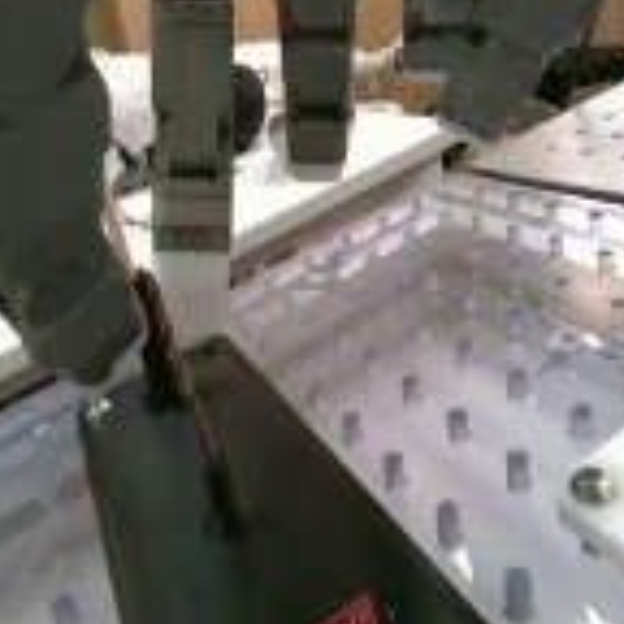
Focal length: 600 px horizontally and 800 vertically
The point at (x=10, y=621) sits 17.2 cm from the camera.
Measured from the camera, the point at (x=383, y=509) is 15.5 cm away.
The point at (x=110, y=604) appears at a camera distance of 16.8 cm.
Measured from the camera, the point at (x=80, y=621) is 16.5 cm away.
